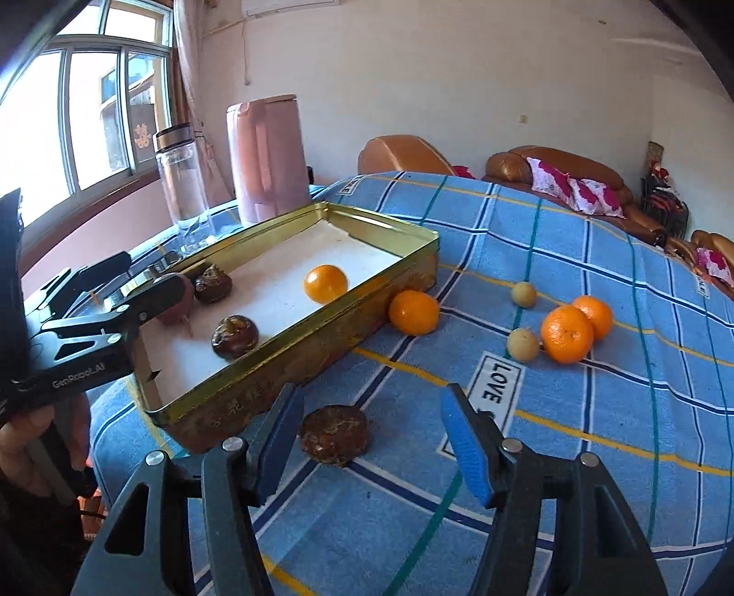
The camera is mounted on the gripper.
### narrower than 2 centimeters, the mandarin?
no

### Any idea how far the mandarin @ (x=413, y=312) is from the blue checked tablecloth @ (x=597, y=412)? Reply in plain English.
Best guess: 16.6 centimeters.

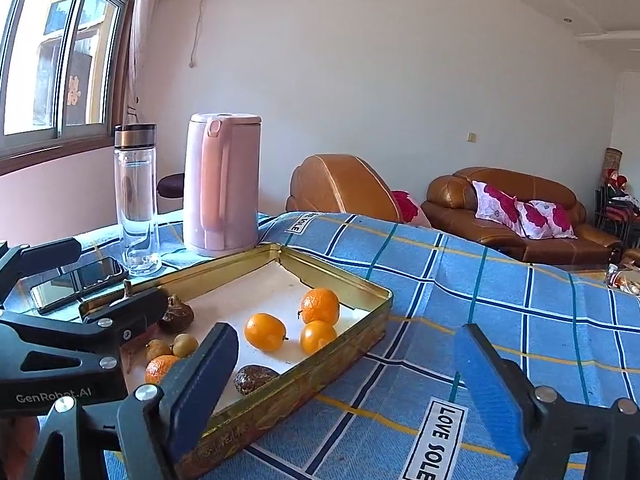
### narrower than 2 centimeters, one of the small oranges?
no

